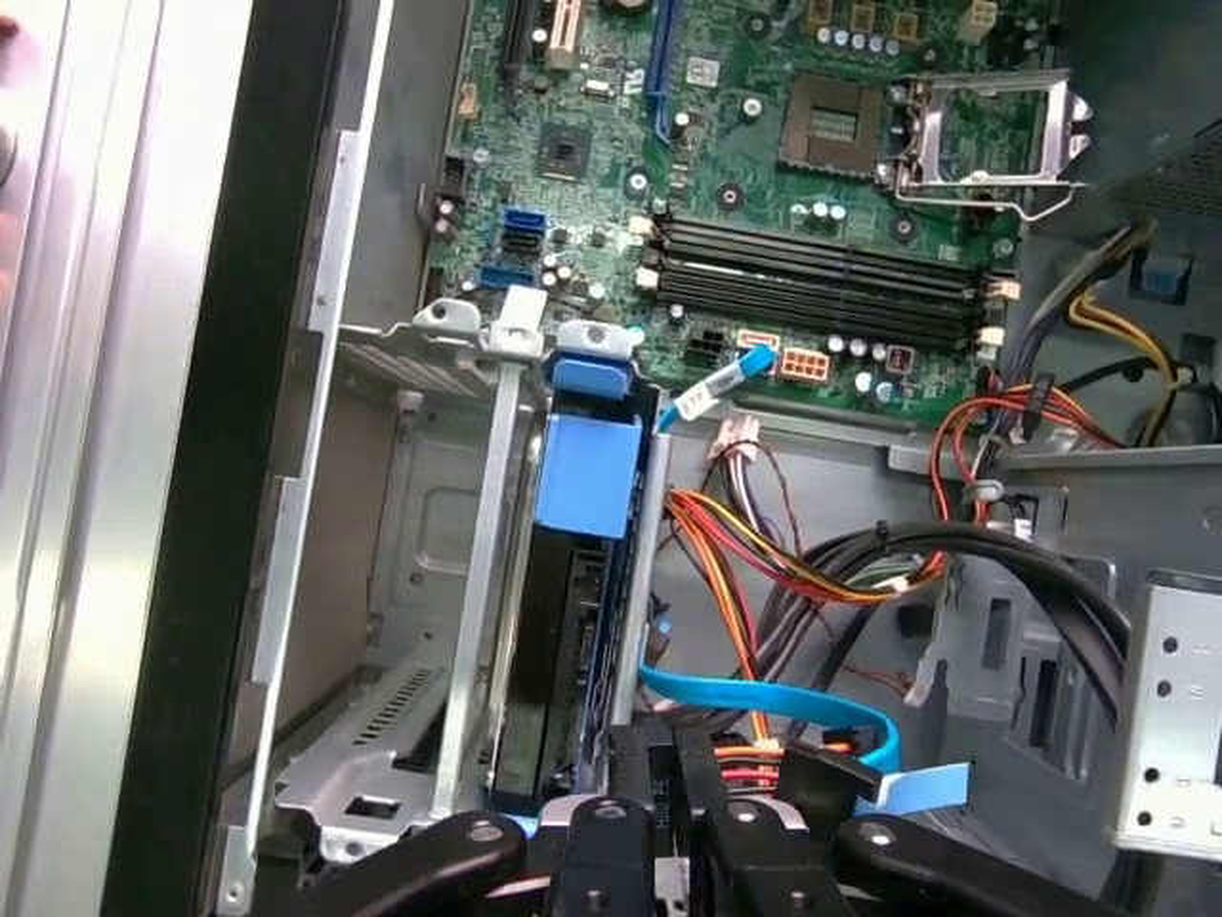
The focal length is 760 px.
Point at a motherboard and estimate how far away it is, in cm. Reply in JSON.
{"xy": [669, 163], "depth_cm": 31.9}
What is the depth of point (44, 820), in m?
0.321
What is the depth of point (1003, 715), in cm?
27.5
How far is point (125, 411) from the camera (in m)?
0.326
